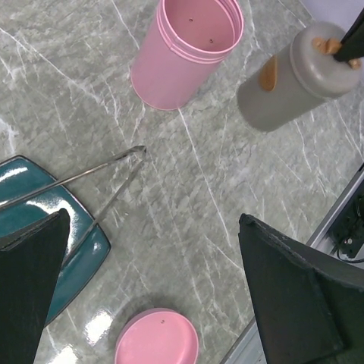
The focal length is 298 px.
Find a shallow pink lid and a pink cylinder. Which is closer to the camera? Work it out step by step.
Shallow pink lid: at (157, 336), depth ≈ 40.0 cm
Pink cylinder: at (189, 49), depth ≈ 33.1 cm
Depths: 33.1 < 40.0
Closer to the camera: pink cylinder
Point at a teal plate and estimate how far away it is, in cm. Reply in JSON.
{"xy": [0, 190], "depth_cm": 35.6}
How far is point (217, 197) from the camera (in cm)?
47.9
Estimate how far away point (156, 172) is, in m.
0.453
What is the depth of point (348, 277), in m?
0.071
